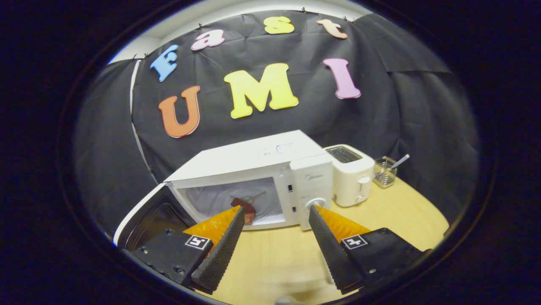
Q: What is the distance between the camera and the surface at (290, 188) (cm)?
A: 27.8cm
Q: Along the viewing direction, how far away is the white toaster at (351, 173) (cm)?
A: 33.0cm
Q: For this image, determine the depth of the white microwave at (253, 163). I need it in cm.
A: 28.0cm
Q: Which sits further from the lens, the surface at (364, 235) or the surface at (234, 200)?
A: the surface at (234, 200)
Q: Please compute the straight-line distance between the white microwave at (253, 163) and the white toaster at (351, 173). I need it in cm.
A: 26.7cm
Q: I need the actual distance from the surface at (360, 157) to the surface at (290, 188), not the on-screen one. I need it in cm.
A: 28.2cm
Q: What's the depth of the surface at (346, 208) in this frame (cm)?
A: 37.1cm
